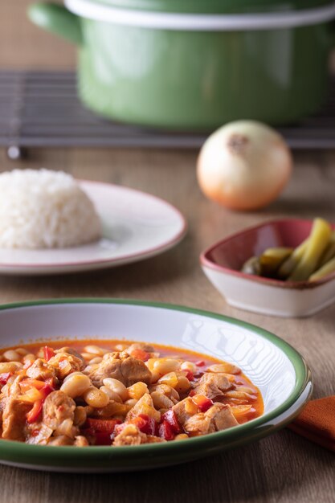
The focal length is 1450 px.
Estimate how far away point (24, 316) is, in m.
0.893
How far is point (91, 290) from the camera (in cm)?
104.5
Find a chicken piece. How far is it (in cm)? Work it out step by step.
Position in the image: (120, 370)
Endpoints: (84, 372), (149, 370)
Size in the image = √((149 - 84)² + (372 - 370)²) = 65 px
True size ≈ 3.5 cm
Distance from the camera = focal length · true size / size in the image = 1450 · 3.5 / 65 = 78.1 cm
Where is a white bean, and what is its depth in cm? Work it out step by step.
Position in the image: (75, 385)
Endpoints: (61, 390), (89, 379)
Size in the image = √((89 - 61)² + (390 - 379)²) = 30 px
True size ≈ 1.6 cm
Distance from the camera = focal length · true size / size in the image = 1450 · 1.6 / 30 = 77.3 cm
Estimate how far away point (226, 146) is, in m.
1.240
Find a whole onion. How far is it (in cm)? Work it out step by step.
Position in the image: (244, 165)
Endpoints: (198, 179), (290, 152)
Size in the image = √((290 - 198)² + (179 - 152)²) = 96 px
True size ≈ 8.3 cm
Distance from the camera = focal length · true size / size in the image = 1450 · 8.3 / 96 = 125.4 cm
